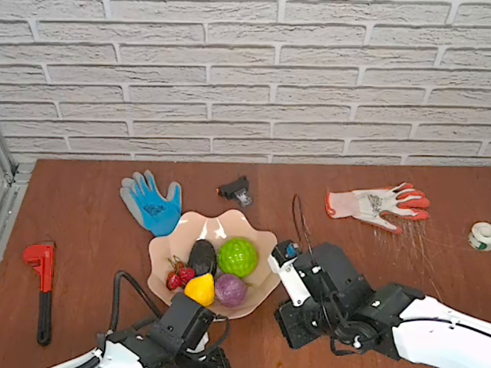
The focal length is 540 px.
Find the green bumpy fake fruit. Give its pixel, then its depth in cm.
(238, 257), 99.4 cm
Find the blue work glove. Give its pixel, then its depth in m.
(158, 215), 1.144 m
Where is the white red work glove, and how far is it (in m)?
(379, 206), 1.177 m
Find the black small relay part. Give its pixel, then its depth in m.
(239, 190), 1.187 m
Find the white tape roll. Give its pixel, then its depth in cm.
(484, 235), 110.5 cm
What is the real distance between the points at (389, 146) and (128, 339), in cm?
82.5
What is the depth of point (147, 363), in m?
0.622
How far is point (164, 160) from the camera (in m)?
1.258
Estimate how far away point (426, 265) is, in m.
1.088
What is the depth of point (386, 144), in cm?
124.2
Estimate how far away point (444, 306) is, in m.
0.597
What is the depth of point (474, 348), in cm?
54.0
